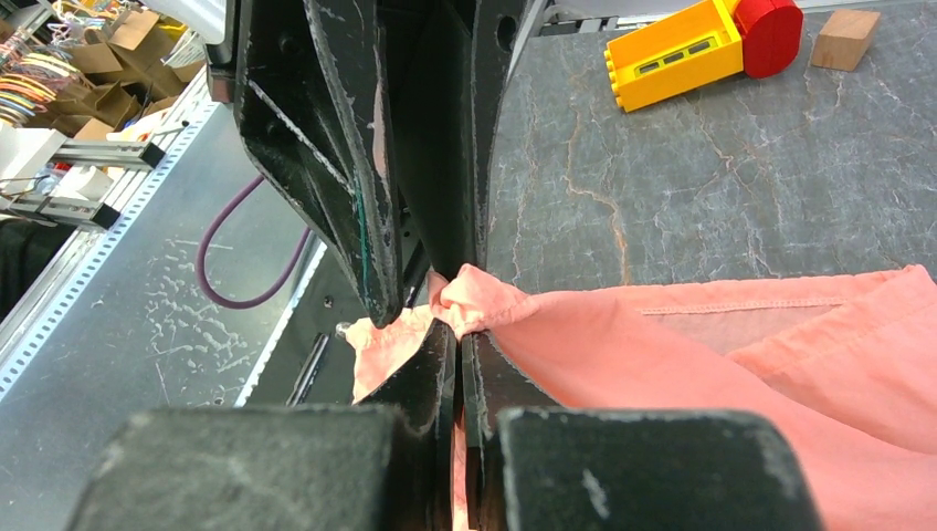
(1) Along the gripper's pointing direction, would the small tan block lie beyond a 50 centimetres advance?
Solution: nope
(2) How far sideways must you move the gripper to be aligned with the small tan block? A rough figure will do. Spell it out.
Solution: right twenty-eight centimetres
